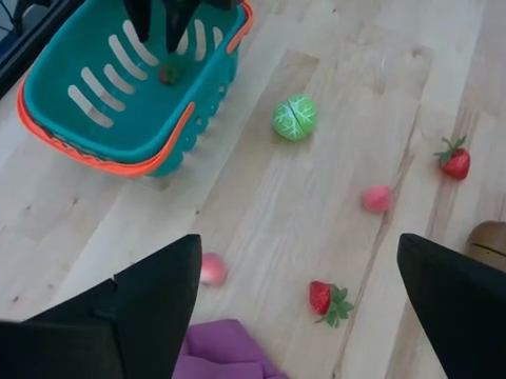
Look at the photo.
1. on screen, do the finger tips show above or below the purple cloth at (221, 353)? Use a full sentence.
In the shot, the finger tips are above the purple cloth at (221, 353).
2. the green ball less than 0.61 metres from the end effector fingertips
yep
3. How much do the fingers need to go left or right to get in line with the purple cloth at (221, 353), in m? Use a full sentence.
I need to move sideways to line up with the purple cloth at (221, 353), and the move is 0.056 metres left.
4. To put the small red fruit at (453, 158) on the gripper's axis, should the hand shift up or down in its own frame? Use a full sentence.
In the end effector's frame, pointing straight at the small red fruit at (453, 158) requires the gripper to move down.
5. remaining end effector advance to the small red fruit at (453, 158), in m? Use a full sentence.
The gripper's remaining advance to be level with the small red fruit at (453, 158) is 0.269 metres.
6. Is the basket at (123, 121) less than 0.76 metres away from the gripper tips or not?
yep
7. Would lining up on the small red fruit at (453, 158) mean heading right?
yep
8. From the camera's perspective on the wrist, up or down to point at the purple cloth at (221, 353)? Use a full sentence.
To aim directly at the purple cloth at (221, 353), the end effector must shift, in its own camera frame, down.
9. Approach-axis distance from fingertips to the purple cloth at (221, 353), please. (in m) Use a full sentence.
Depth-wise, along the approach, the purple cloth at (221, 353) lies in front of the fingers by 0.142 metres.
